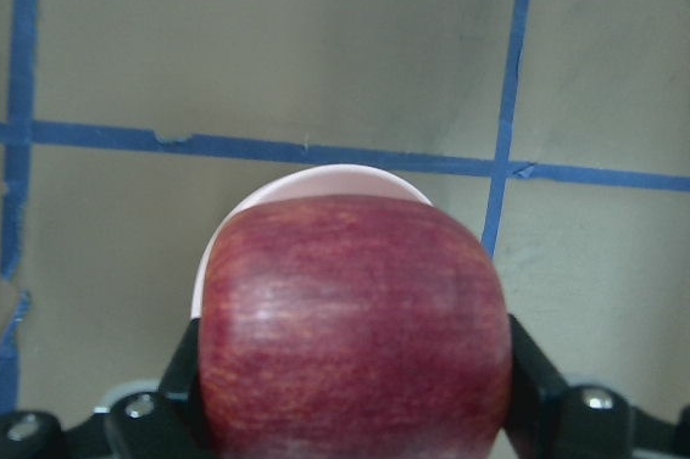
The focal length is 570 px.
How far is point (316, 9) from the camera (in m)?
0.271
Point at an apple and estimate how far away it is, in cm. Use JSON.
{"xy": [355, 341], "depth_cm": 11.6}
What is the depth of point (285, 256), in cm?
12.6
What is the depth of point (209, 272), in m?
0.138
